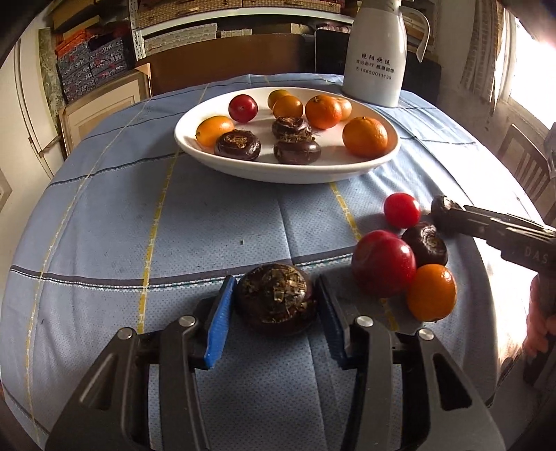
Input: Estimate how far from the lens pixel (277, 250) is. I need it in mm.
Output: 145 millimetres
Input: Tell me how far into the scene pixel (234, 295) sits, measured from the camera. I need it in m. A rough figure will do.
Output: 0.11 metres
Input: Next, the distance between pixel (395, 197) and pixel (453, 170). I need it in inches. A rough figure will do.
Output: 7 inches
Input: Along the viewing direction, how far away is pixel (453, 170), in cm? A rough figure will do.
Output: 22 centimetres
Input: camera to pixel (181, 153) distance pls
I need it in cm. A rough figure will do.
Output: 23 centimetres
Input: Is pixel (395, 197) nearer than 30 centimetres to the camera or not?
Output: yes
